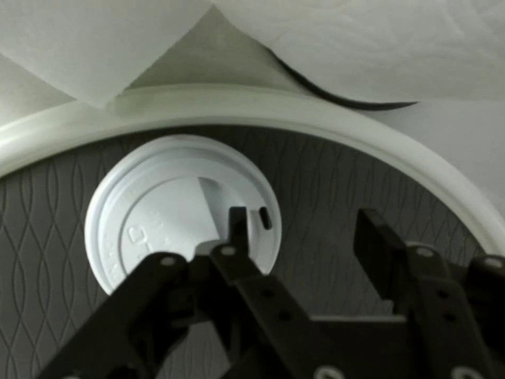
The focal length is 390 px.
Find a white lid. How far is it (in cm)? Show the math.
Position in the image: (165, 211)
Endpoints: (85, 222), (275, 196)
Apparent span = √((275 − 85)² + (222 − 196)²) = 192 px
Physical span ≈ 8.4 cm
Distance = focal length × physical span / apparent span = 390 × 8.4 / 192 = 17.1 cm
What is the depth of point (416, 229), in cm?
21.4
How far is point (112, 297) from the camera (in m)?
0.101
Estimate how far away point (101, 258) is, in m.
0.168
